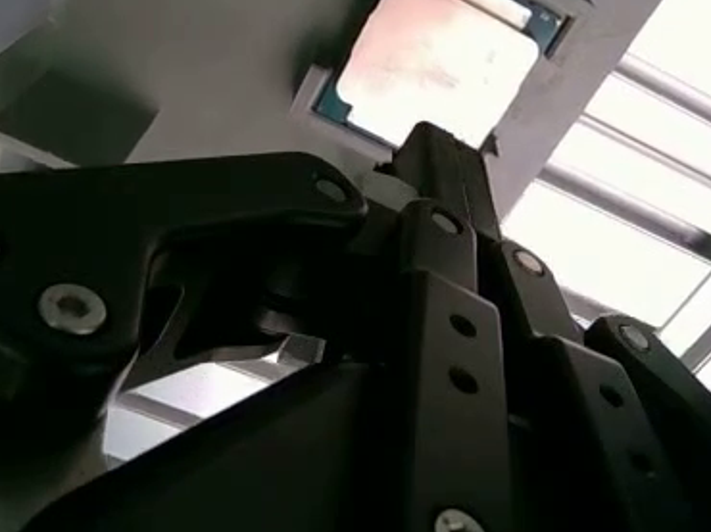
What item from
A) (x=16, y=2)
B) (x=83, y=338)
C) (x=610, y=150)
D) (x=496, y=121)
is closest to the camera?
(x=83, y=338)

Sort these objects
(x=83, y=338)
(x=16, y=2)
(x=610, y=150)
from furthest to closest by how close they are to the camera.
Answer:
(x=610, y=150)
(x=16, y=2)
(x=83, y=338)

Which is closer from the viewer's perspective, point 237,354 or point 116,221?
point 116,221

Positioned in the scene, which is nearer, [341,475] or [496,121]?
[341,475]

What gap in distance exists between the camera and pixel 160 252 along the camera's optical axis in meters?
0.091

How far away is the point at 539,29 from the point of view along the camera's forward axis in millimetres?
189

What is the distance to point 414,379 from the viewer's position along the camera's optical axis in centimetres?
8.0

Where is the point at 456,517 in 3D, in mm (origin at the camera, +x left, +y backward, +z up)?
(-9, -66, -22)

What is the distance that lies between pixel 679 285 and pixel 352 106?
131 mm

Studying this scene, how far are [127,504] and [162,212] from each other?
40mm

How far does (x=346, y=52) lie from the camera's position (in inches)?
7.82

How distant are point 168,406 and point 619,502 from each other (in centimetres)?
25.2

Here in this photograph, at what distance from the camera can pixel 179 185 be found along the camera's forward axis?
0.325 feet

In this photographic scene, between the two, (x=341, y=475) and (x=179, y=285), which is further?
(x=179, y=285)

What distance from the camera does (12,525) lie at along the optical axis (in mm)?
65

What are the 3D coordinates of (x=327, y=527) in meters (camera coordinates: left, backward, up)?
(0.002, -0.069, -0.023)

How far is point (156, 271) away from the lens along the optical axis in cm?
9.3

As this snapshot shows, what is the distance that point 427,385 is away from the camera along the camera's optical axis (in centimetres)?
8.0

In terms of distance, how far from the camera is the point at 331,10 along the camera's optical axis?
0.202 m

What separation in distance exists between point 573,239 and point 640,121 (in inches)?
1.76

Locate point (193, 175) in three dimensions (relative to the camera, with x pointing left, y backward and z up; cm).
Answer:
(2.2, -10.2, 1.2)

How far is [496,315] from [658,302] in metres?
0.181

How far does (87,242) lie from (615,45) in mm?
165
